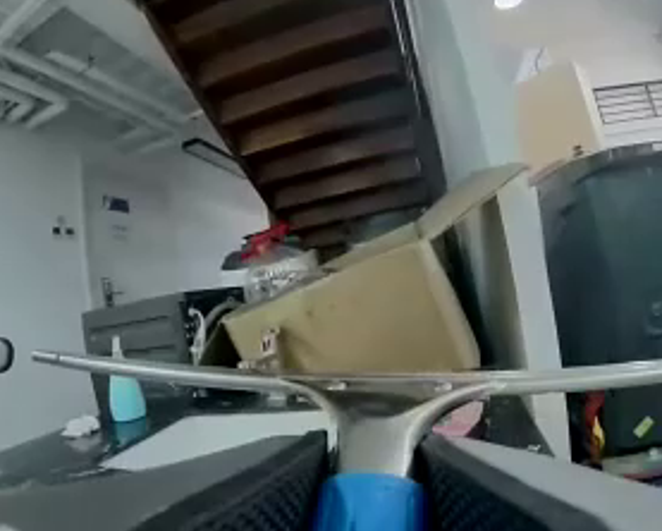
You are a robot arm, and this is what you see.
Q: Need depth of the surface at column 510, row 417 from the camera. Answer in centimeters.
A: 46.3
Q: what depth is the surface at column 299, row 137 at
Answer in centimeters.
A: 222.1
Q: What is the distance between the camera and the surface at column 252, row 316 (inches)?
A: 33.9
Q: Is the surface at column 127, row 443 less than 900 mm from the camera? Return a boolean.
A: True
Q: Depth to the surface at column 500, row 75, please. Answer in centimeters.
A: 88.3
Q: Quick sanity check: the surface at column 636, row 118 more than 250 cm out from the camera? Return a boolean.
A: True
